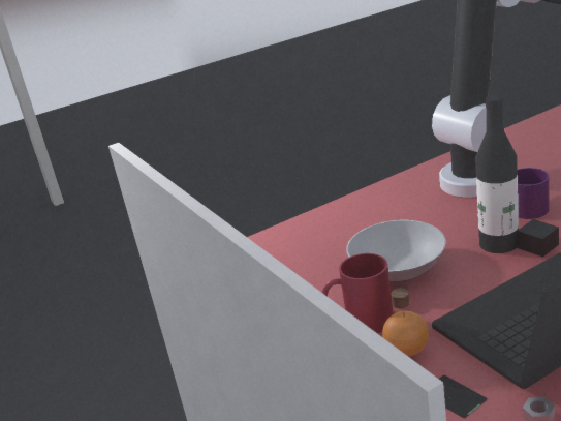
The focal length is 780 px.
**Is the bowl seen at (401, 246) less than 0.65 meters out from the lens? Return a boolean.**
False

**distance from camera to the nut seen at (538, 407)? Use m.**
1.09 meters.

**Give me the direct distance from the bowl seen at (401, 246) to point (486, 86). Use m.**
0.39 meters.

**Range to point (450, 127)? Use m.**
1.65 meters.

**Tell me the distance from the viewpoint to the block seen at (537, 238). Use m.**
1.43 meters.

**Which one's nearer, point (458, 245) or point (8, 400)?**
Point (458, 245).

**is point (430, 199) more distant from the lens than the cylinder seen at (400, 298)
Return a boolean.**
True

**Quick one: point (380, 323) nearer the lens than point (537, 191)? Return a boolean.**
True

